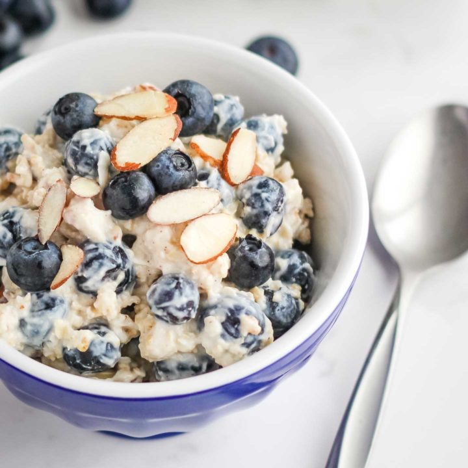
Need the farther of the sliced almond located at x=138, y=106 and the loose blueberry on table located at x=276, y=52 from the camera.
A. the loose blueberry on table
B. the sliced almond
A. the loose blueberry on table
